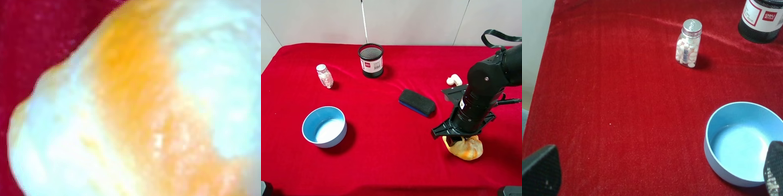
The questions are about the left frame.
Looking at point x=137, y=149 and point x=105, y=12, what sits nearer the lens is point x=137, y=149.
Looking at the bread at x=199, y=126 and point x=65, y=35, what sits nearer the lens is the bread at x=199, y=126.
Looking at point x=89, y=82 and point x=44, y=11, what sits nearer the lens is point x=89, y=82.
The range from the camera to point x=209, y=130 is 9.4 centimeters.
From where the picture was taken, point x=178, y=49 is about 9.6 centimeters away.
